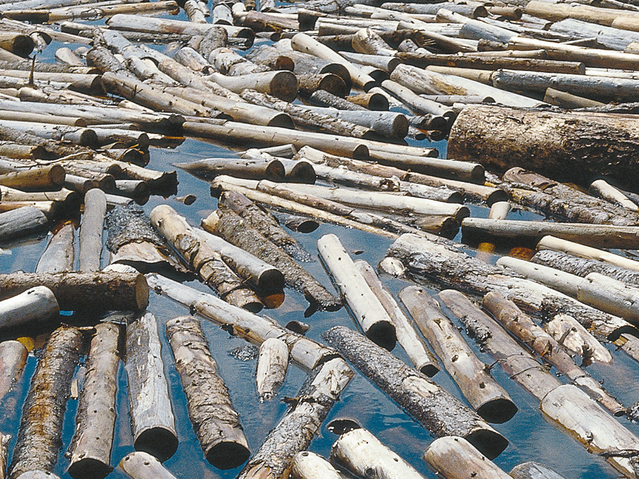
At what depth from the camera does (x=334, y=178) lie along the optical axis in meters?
11.9

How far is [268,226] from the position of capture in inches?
395

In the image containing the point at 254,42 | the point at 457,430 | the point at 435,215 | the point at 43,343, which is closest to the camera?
the point at 457,430

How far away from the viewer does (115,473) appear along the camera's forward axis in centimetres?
598

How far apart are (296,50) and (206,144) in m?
5.37

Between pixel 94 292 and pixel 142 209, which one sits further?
pixel 142 209

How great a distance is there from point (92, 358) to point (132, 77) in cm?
1096

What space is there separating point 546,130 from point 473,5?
970 centimetres

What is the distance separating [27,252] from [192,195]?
105 inches

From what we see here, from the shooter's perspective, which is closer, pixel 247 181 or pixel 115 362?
pixel 115 362

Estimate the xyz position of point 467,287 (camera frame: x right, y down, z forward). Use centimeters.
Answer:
(172, 56, 879)

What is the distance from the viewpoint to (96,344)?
7479 millimetres

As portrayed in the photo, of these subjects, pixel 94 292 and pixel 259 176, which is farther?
pixel 259 176

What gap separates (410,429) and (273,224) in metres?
4.21

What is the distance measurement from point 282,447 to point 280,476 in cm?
34

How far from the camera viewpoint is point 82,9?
24.3 meters

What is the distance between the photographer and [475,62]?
53.9ft

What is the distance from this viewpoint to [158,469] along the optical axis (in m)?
5.73

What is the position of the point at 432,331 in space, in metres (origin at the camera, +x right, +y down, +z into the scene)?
(1.16, 0.95, 7.75)

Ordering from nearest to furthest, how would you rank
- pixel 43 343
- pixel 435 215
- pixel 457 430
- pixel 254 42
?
pixel 457 430
pixel 43 343
pixel 435 215
pixel 254 42

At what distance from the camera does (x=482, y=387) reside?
6720 mm

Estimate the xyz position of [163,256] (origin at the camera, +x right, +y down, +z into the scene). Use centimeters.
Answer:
(-200, 22, 954)

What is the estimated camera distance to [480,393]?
6.67 m
